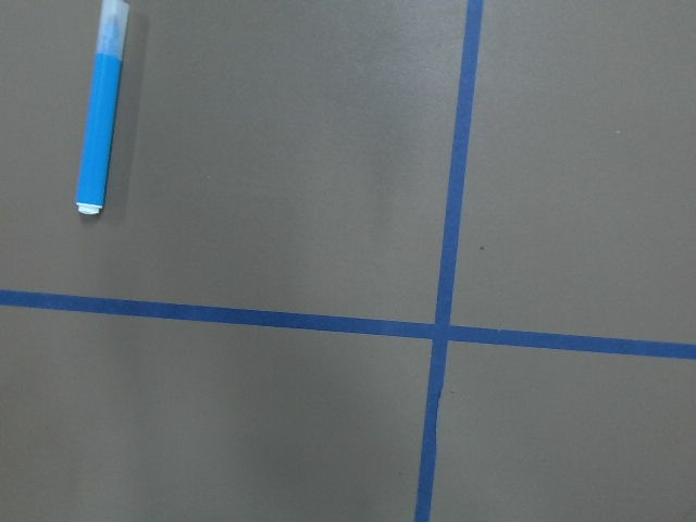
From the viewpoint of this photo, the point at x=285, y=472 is 329 mm away.
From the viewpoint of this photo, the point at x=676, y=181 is 326 mm away.
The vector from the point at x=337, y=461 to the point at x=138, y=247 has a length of 190 mm.
